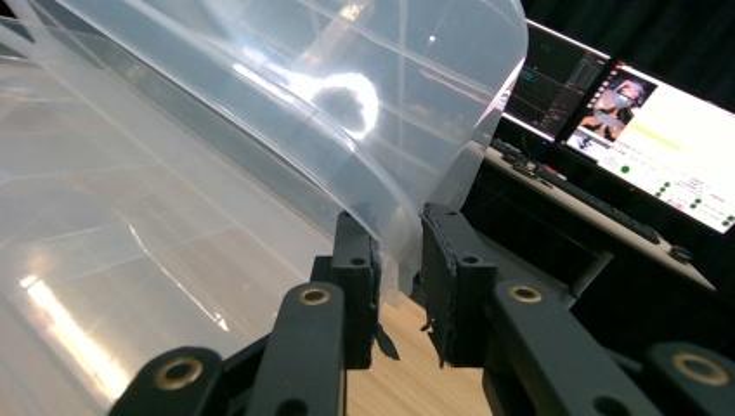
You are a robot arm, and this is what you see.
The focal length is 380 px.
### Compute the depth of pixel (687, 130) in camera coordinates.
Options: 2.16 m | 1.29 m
1.29 m

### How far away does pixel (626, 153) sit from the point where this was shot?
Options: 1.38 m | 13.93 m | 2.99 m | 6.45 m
1.38 m

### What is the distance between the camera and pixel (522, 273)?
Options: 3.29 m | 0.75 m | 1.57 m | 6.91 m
1.57 m

